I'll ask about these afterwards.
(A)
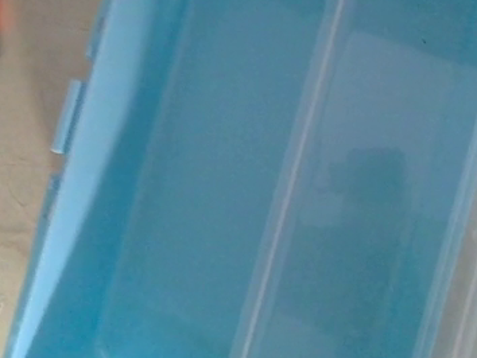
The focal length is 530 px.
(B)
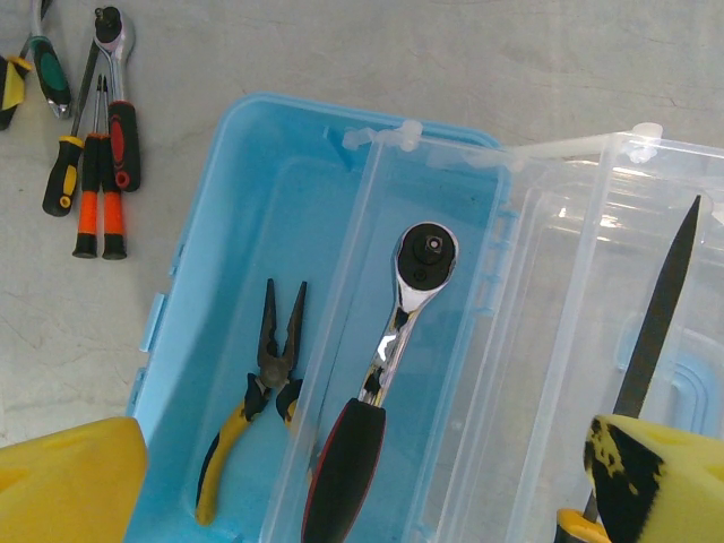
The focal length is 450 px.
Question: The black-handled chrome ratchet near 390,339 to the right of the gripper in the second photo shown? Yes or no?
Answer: yes

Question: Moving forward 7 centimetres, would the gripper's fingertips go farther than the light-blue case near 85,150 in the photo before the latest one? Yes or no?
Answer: no

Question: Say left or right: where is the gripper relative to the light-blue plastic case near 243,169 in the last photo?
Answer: right

